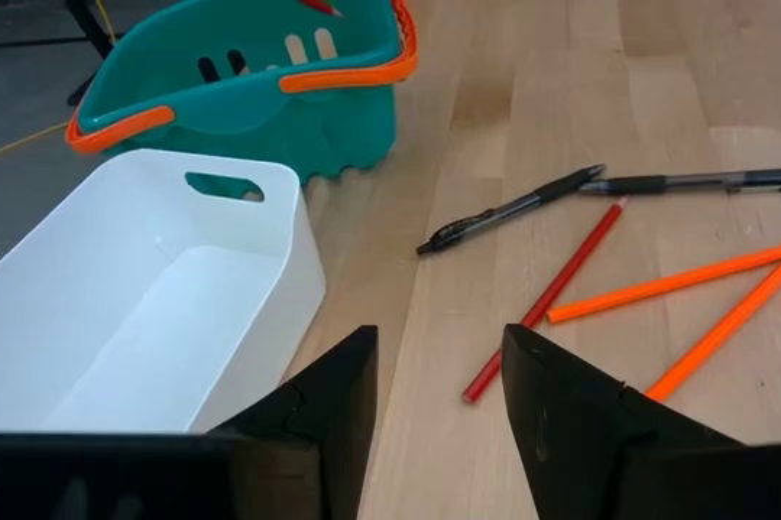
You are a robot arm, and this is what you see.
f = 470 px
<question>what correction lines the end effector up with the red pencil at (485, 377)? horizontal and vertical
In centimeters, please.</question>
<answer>3.3 centimeters right; 8.1 centimeters down</answer>
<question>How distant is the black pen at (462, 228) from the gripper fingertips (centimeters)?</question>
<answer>about 19.9 centimeters</answer>
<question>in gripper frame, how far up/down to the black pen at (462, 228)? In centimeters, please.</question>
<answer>2.6 centimeters down</answer>
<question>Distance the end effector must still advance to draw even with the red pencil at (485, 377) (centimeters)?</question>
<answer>about 11.0 centimeters</answer>
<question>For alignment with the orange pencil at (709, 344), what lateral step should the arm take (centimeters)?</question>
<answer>14.5 centimeters right</answer>
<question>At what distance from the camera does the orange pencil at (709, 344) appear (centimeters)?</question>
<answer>about 23.3 centimeters</answer>
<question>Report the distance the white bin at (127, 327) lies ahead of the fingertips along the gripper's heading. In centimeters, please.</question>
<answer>about 16.7 centimeters</answer>
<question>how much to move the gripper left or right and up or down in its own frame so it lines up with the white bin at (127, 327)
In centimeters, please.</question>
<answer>18.4 centimeters left; 8.3 centimeters down</answer>
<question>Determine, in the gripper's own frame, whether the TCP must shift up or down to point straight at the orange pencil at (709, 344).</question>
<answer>down</answer>
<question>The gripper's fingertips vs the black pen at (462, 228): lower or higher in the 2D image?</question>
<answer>lower</answer>
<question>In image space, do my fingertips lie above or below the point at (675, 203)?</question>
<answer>below</answer>
